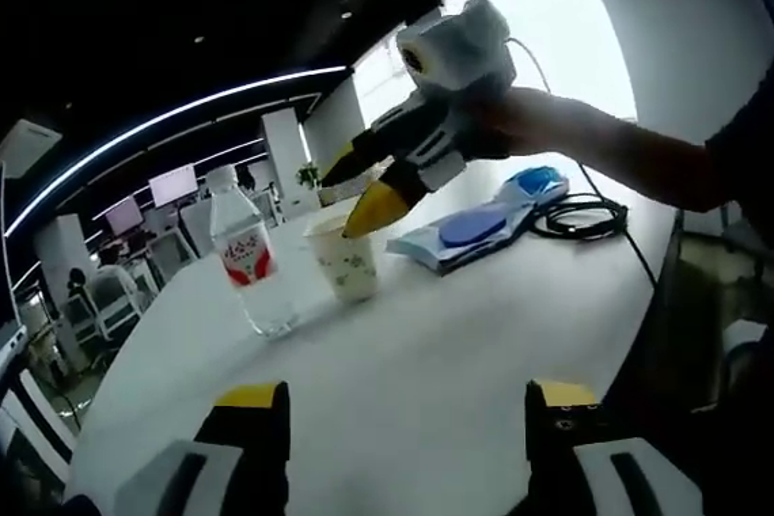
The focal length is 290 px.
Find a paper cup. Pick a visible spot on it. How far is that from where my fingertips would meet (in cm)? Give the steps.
Where the fingertips would meet: at (408, 362), depth: about 12.4 cm
Paper cup: at (345, 260), depth: about 27.4 cm
Ahead = object depth - fingertip depth = 27.4 - 12.4 = 15.0 cm
Right of the fingertips: about -6.4 cm
Down from the fingertips: about -4.2 cm
Distance = sqrt(ahead^2 + right^2 + down^2) = sqrt(15.0^2 + (-6.4)^2 + (-4.2)^2) = 16.8 cm
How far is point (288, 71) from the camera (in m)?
3.617
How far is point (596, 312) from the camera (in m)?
0.182
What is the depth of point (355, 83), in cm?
444.4
